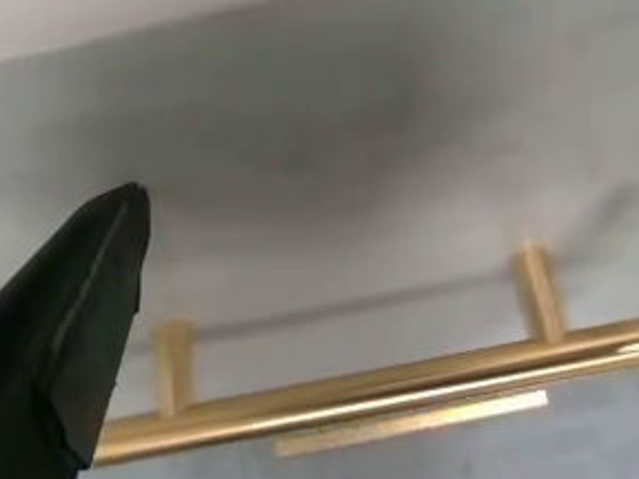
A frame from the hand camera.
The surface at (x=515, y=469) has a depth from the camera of 25 inches.
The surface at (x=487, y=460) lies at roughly 25 inches from the camera.
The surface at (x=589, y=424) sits 25 inches from the camera.
